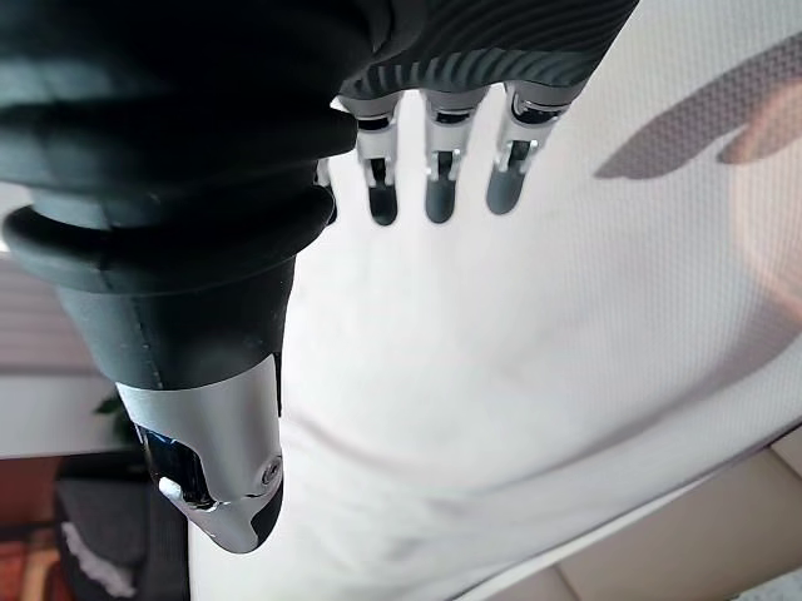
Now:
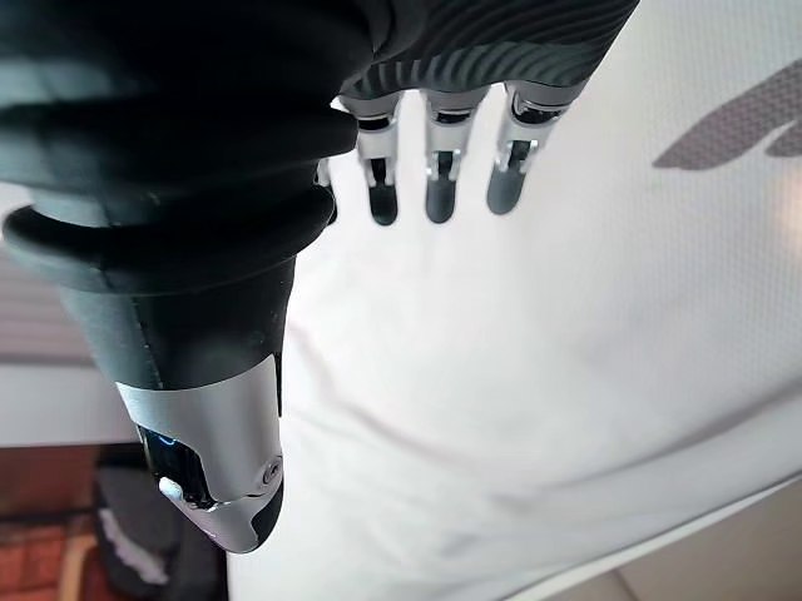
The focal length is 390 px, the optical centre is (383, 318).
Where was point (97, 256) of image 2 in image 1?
on the gripper
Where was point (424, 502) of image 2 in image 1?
[368, 509]
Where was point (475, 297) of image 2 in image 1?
[407, 312]
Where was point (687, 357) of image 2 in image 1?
[590, 370]
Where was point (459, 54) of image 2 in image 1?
on the gripper
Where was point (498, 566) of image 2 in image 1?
[442, 567]
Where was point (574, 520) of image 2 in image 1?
[508, 521]
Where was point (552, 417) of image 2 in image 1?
[478, 426]
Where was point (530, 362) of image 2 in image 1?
[456, 374]
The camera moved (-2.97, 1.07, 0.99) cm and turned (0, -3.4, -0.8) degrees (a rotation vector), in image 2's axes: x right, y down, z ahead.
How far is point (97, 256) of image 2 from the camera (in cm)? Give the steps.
Match in image 1: it moves with the camera, so can't triangulate
Depth by eye ≈ 4.3 cm
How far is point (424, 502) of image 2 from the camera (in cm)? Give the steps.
Match in image 1: (368, 509)
Lens distortion: small
Corrected for the turn = (368, 509) rotated by (0, 3.4, 0.8) degrees = (388, 509)
Parallax in x = 388 − 424 = -36 px
Pixels from centre = 388 − 383 = 5 px
Depth = (focal length × move right − pixels from centre × move ahead) ÷ parallax = (390 × (-2.97) − 5 × 0.99) ÷ (-36) = (-1158.3 − 4.95) ÷ (-36) = -1163.25 ÷ (-36) = 32.3 cm
